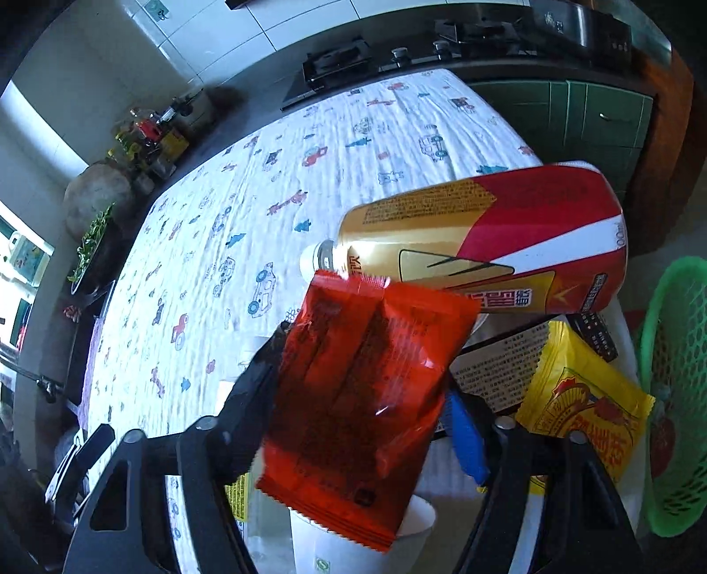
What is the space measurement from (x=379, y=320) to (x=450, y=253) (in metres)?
0.04

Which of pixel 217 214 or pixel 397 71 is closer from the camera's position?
pixel 217 214

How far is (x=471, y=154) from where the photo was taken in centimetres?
22.5

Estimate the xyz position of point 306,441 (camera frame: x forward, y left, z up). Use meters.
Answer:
(0.095, 0.018, -0.055)

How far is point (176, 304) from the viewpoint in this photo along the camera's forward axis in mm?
297

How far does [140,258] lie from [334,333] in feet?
1.84

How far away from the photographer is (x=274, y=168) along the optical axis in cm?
34.3

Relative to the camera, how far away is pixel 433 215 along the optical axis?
0.368ft

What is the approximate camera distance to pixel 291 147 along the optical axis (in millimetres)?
357

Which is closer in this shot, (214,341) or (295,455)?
(295,455)

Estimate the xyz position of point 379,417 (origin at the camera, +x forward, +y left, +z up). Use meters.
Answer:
(0.095, -0.010, -0.044)

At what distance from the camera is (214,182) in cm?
41.9

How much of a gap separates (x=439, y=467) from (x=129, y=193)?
100.4 centimetres

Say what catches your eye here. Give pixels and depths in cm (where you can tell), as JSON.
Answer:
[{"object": "white paper cup", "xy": [416, 530], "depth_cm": 11.2}, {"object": "dark printed box", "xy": [499, 367], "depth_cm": 12.7}, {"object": "red-and-gold labelled bottle", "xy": [486, 247], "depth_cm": 9.7}, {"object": "yellow packet", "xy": [583, 406]}, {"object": "red snack packet", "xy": [367, 384], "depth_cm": 10.1}, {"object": "green mesh basket", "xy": [676, 398]}]

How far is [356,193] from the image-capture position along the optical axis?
0.25 meters

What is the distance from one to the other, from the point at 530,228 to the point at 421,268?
5.1 cm

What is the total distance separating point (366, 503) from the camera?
8.1 centimetres

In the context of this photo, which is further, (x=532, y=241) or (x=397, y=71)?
(x=397, y=71)
